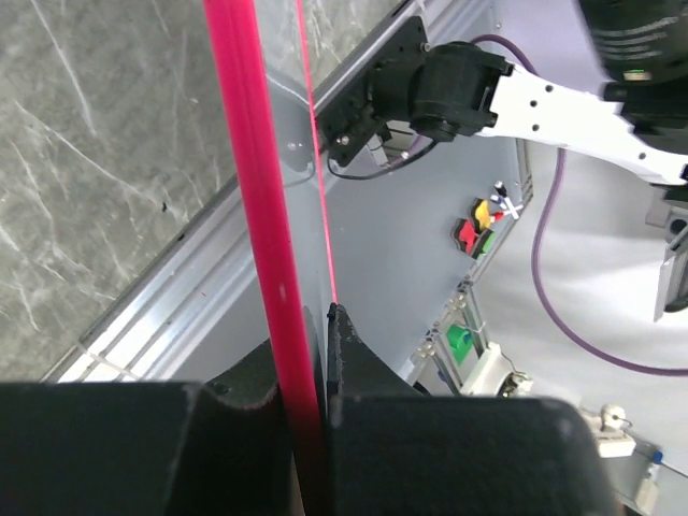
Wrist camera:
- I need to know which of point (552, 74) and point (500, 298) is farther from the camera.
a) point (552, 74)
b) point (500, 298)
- b
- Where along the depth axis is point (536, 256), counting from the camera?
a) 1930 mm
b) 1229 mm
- b
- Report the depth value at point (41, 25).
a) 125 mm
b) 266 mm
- b
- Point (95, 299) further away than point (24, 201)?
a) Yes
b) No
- a
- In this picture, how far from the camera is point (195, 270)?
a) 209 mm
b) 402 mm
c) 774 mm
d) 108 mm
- b
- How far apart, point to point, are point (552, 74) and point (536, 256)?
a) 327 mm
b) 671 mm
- b
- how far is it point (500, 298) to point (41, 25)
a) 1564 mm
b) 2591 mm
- a
